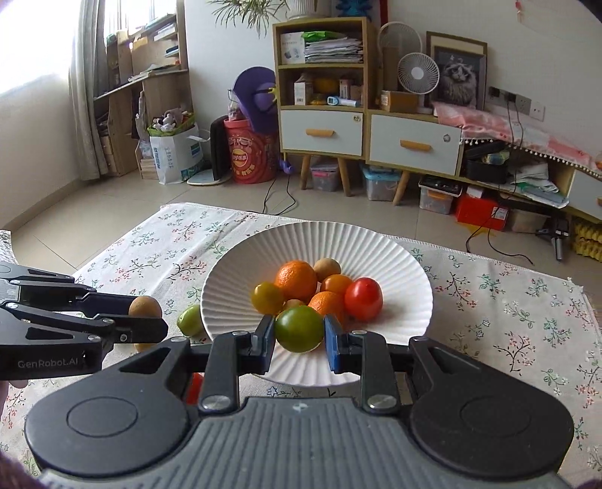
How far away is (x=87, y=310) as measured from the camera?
15.0 cm

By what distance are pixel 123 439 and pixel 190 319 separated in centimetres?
22.2

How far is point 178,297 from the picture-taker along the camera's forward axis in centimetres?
29.9

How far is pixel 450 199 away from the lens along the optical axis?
40.51 inches

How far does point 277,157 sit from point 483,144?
0.99 m

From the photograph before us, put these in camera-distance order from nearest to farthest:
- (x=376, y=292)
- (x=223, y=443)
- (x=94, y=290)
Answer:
(x=223, y=443) < (x=94, y=290) < (x=376, y=292)

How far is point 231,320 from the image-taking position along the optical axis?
9.05 inches

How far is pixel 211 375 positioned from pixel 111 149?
90.24 inches

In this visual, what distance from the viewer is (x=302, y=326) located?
12.7 centimetres

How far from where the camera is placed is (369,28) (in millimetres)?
777

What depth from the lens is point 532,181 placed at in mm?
792

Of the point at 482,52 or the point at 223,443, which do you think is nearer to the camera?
the point at 223,443

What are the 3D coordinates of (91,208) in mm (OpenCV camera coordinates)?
(-1308, -295, 1398)

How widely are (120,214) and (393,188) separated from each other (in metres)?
1.38

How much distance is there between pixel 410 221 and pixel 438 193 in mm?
180

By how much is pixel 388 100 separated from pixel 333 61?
0.26m

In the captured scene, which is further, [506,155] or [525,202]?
[525,202]

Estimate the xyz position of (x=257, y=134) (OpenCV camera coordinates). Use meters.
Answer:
(-0.198, -0.584, 1.259)

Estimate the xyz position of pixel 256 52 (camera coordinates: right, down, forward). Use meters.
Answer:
(-0.213, -1.041, 1.146)

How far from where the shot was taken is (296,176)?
1389 millimetres

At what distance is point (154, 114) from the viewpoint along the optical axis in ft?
4.55

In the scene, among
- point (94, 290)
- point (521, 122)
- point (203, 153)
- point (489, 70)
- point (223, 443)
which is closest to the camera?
point (223, 443)

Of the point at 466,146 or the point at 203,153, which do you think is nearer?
the point at 466,146
